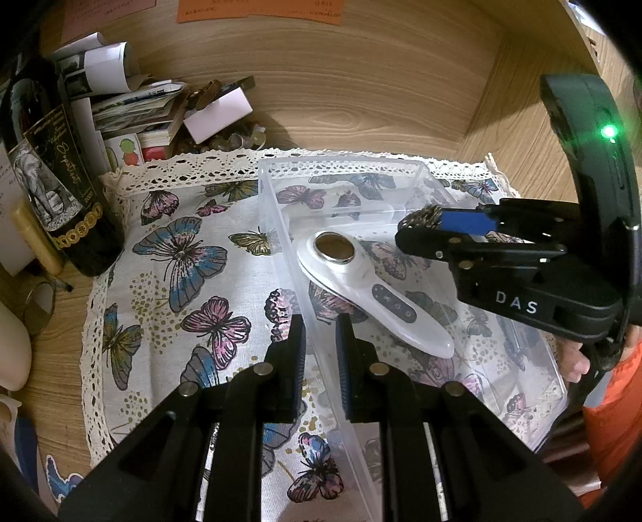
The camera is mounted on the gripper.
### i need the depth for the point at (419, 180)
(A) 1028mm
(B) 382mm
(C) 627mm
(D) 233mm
(D)

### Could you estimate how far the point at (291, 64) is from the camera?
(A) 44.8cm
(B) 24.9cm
(B)

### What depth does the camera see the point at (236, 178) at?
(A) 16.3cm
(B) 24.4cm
(B)

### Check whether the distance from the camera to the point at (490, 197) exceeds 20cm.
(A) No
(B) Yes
(B)

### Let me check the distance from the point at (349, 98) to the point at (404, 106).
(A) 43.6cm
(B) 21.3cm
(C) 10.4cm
(C)

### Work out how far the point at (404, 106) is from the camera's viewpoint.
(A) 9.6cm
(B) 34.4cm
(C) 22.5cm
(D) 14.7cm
(B)

